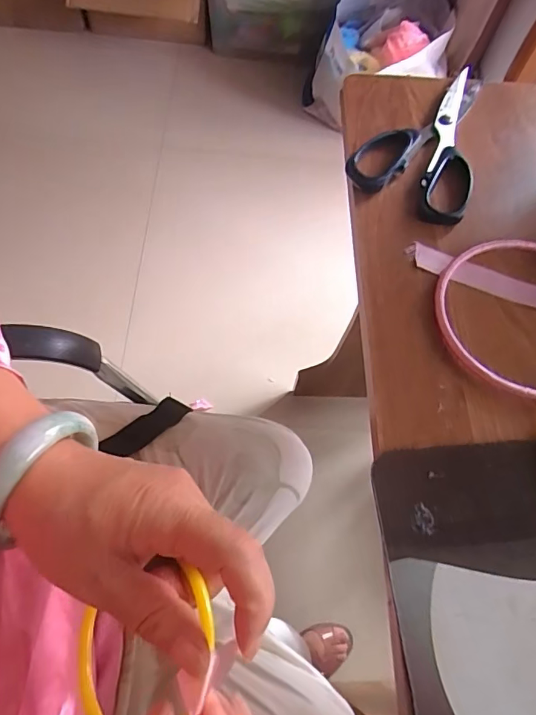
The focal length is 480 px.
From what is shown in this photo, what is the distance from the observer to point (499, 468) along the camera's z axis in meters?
0.291

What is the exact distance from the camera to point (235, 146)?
1411mm

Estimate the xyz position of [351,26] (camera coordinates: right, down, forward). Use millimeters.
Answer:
(210, -833, 1210)

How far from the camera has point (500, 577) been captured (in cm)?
26.6

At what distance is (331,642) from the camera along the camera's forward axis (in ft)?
2.722

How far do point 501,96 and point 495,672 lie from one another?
1.464 feet

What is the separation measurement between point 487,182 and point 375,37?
3.326 ft

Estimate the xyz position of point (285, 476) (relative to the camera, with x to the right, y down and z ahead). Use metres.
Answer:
(0.020, 0.131, 0.530)

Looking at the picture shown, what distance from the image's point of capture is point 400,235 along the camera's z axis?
0.367 metres

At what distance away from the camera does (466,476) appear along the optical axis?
287 mm

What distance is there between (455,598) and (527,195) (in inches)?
12.42

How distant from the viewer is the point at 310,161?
1.354 meters

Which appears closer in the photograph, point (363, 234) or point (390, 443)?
point (390, 443)

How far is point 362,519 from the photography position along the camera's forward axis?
95.2 cm

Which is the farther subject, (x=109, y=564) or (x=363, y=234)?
(x=363, y=234)

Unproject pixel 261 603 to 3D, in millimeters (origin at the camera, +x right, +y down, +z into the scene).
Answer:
(-3, 93, 181)

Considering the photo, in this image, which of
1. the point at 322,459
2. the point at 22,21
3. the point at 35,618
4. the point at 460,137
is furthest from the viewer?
the point at 22,21

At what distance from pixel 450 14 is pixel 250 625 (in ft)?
4.682

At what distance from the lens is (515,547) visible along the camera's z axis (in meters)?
0.273

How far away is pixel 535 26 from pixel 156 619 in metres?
1.317

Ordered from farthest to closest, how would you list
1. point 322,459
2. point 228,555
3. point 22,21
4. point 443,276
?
1. point 22,21
2. point 322,459
3. point 443,276
4. point 228,555

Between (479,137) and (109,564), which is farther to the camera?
(479,137)

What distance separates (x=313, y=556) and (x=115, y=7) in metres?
1.489
